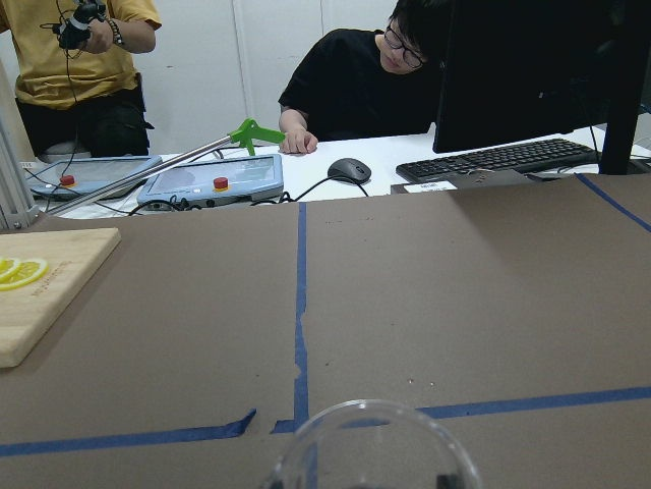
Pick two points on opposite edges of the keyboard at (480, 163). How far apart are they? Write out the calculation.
Actual size ≈ 44.5 cm
Edge pixels: (400, 175), (591, 148)
Apparent size = sqrt((591 - 400)^2 + (175 - 148)^2) = 193 px
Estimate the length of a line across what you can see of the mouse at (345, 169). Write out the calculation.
Actual size ≈ 9.1 cm
Edge pixels: (330, 167), (370, 173)
Apparent size = sqrt((370 - 330)^2 + (173 - 167)^2) = 40 px
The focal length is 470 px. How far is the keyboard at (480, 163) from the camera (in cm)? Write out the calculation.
Depth = focal length * actual size / apparent size = 470 * 44.5 / 193 = 108.4 cm
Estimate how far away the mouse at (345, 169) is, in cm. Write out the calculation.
Depth = focal length * actual size / apparent size = 470 * 9.1 / 40 = 106.9 cm
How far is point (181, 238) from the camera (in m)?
0.594
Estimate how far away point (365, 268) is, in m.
0.502
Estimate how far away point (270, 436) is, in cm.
31.5
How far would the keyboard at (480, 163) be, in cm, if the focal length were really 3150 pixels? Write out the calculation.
Depth = focal length * actual size / apparent size = 3150 * 44.5 / 193 = 726.3 cm
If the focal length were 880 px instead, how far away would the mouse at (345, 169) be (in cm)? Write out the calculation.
Depth = focal length * actual size / apparent size = 880 * 9.1 / 40 = 200.2 cm
